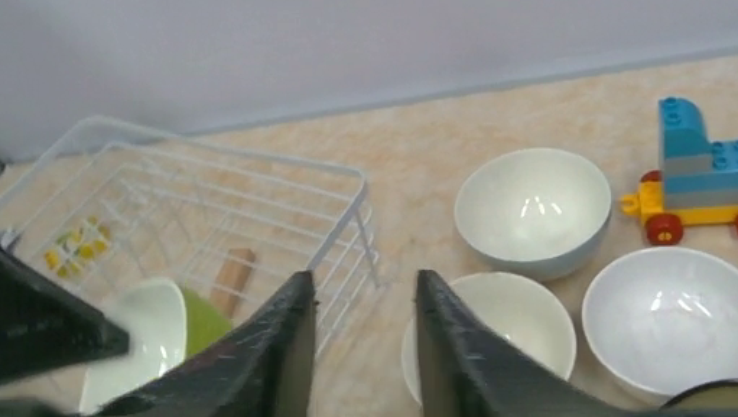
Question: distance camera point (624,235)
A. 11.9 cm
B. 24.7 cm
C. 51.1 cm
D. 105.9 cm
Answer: C

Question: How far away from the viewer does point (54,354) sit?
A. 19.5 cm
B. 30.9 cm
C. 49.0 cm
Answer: B

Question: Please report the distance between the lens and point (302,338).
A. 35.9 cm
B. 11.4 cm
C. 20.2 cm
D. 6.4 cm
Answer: B

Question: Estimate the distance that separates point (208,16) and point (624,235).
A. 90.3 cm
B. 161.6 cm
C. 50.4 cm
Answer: C

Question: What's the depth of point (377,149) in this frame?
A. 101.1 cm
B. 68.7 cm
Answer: B

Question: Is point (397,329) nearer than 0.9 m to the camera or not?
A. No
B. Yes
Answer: B

